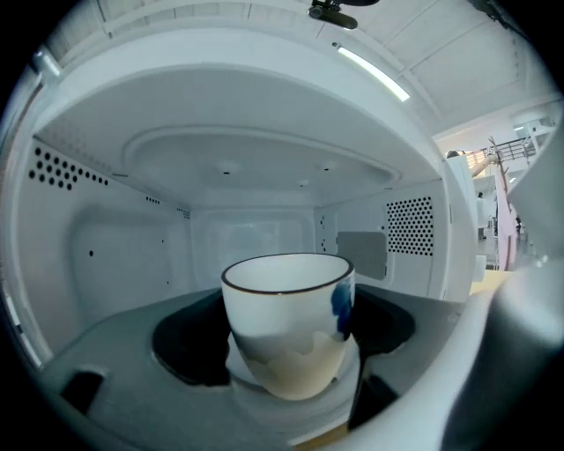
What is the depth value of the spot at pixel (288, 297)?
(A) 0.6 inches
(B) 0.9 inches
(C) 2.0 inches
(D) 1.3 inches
C

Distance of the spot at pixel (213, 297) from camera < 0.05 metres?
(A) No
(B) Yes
A

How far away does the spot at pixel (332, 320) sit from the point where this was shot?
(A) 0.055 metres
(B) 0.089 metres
A

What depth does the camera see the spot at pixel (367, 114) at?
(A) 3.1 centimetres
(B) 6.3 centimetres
B

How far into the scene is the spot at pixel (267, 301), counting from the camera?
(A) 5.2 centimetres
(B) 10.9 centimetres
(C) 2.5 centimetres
A

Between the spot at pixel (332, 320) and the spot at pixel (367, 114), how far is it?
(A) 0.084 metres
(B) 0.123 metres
B

